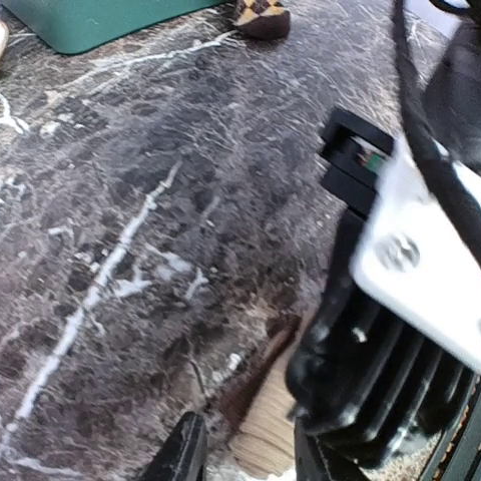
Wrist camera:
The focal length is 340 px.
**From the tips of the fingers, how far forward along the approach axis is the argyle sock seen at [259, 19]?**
0.293 meters

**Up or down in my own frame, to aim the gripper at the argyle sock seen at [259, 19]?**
up

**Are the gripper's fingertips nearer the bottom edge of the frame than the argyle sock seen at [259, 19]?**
yes

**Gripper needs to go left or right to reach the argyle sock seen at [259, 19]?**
right

